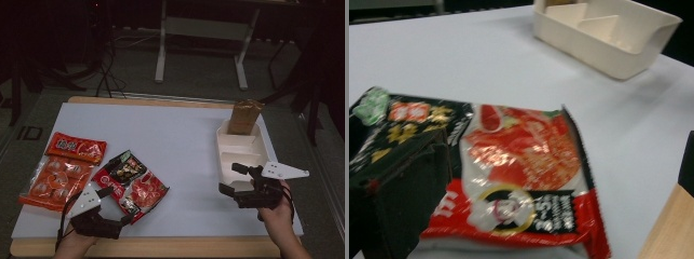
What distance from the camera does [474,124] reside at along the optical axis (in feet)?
0.701

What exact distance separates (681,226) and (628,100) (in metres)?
0.181

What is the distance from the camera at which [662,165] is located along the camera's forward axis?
237 millimetres

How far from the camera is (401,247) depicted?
0.064 metres

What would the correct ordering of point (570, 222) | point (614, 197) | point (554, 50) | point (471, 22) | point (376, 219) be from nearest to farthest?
1. point (376, 219)
2. point (570, 222)
3. point (614, 197)
4. point (554, 50)
5. point (471, 22)

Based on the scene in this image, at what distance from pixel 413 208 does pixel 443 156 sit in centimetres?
1.9

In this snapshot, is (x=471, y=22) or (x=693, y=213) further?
(x=471, y=22)

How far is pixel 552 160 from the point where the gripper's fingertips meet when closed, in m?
0.065

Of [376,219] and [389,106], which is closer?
[376,219]

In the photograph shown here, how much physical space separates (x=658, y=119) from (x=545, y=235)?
0.825 ft

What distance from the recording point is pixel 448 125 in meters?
0.216

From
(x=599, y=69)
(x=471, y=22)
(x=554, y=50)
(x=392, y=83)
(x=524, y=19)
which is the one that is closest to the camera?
(x=392, y=83)

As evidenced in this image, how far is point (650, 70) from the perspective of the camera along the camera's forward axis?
418 millimetres

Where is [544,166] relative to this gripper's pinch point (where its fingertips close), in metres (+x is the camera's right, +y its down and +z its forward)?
(-0.003, 0.021, 0.060)

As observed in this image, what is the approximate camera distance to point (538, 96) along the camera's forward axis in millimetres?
307

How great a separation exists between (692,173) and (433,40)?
1.343 ft

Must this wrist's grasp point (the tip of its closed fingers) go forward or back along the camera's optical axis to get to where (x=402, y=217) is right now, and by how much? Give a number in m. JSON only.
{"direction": "back", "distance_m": 0.046}

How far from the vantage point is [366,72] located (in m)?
0.301

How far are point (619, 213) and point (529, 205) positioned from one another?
88 millimetres

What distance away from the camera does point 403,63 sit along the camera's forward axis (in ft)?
1.074

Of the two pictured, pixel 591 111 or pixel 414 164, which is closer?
pixel 414 164

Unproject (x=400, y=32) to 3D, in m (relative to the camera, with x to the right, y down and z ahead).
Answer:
(-0.197, -0.158, 0.397)

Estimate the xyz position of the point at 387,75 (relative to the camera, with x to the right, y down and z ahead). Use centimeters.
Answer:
(-16.3, -6.5, 29.9)

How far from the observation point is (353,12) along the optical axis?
1.621m

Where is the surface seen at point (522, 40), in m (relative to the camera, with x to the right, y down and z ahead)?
(0.002, -0.168, 0.442)

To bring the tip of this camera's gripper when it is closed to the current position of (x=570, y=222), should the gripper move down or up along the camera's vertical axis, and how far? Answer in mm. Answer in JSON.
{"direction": "down", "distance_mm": 52}

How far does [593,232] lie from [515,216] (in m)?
0.049
